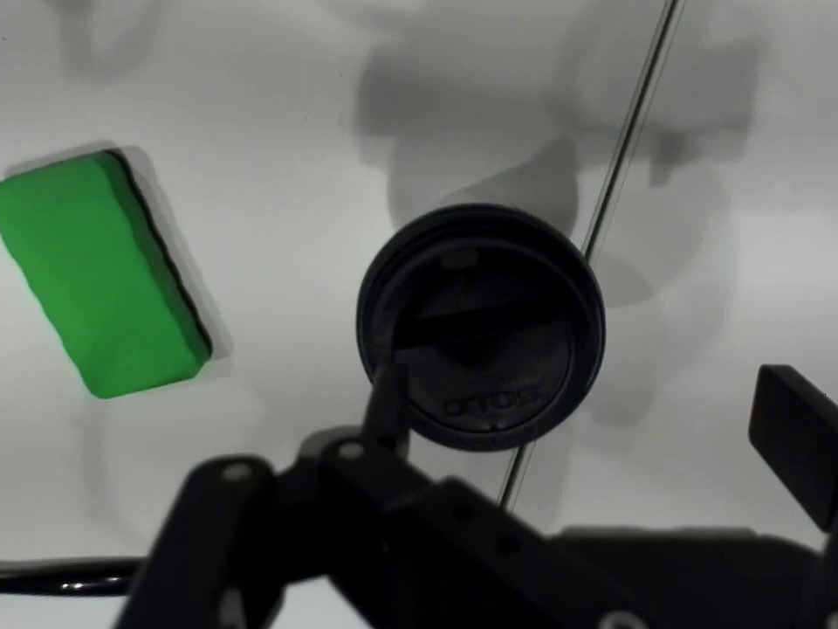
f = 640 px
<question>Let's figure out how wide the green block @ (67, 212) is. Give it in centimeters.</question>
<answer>6 centimeters</answer>
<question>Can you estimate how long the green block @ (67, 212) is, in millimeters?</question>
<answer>102 millimeters</answer>
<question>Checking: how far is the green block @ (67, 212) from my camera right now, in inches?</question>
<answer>10 inches</answer>
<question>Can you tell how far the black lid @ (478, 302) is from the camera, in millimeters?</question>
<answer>186 millimeters</answer>
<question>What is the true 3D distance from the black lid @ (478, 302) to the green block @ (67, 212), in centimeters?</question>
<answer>19 centimeters</answer>
